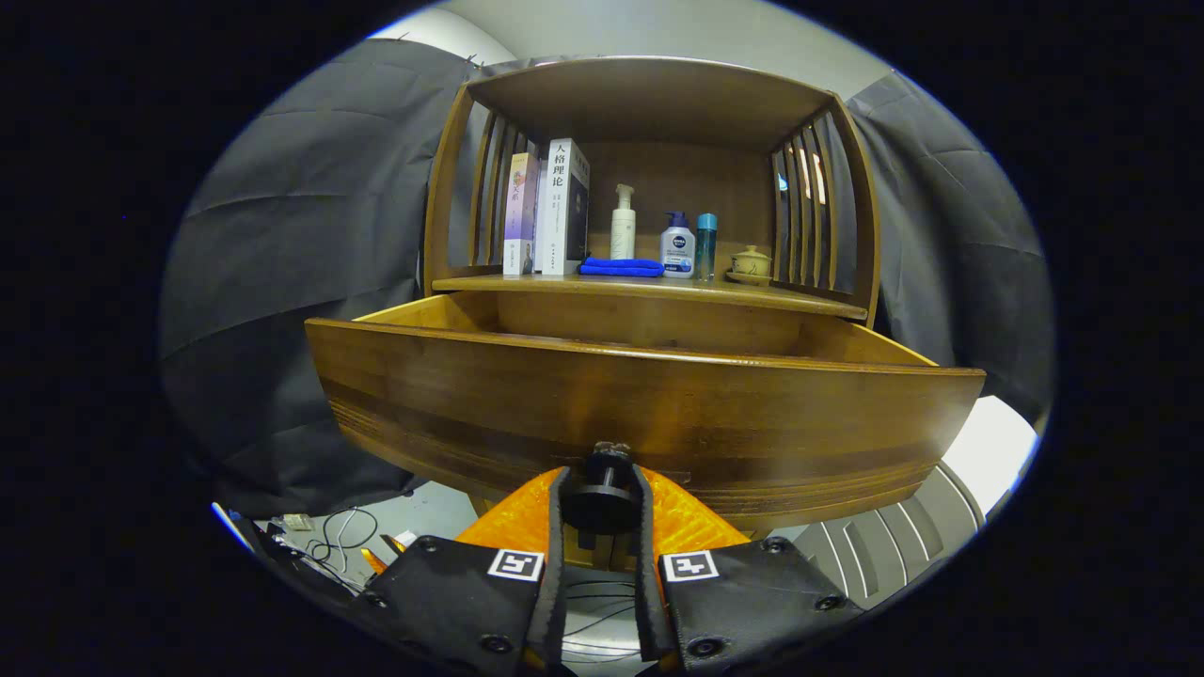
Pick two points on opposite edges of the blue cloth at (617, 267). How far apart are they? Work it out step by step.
True span ≈ 13.5 cm
Edges: (581, 266), (663, 269)
Span in pixels = √((663 − 581)² + (269 − 266)²) = 82 px
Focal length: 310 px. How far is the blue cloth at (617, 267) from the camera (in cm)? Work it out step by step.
Distance = focal length × true span ÷ span in pixels = 310 × 13.5 ÷ 82 = 51.0 cm
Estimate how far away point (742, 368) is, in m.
0.12
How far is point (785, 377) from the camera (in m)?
0.12
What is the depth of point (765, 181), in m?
0.52
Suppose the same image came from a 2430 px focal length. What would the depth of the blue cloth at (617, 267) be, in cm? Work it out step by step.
Distance = focal length × true span ÷ span in pixels = 2430 × 13.5 ÷ 82 = 400.1 cm
